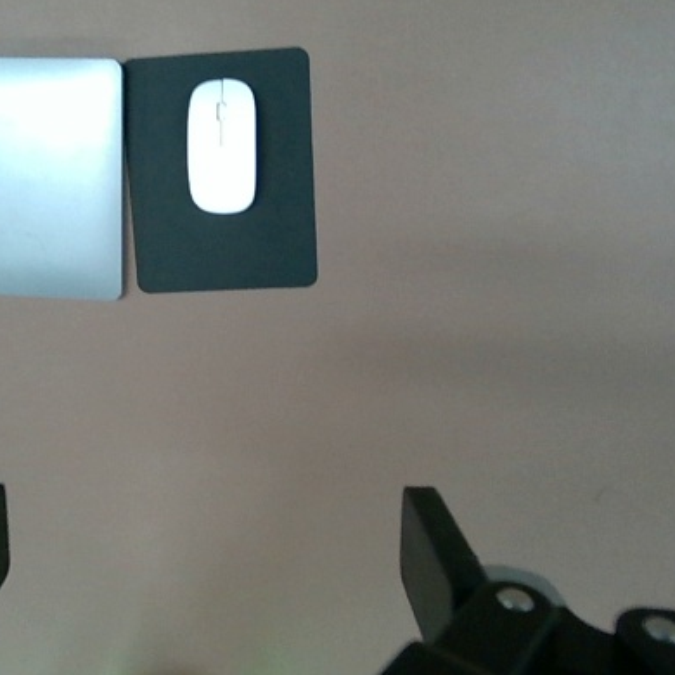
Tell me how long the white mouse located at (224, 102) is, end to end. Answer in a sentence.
I make the white mouse located at (224, 102) about 11.4 centimeters.

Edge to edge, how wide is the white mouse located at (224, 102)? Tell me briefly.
Maybe 5.9 centimeters.

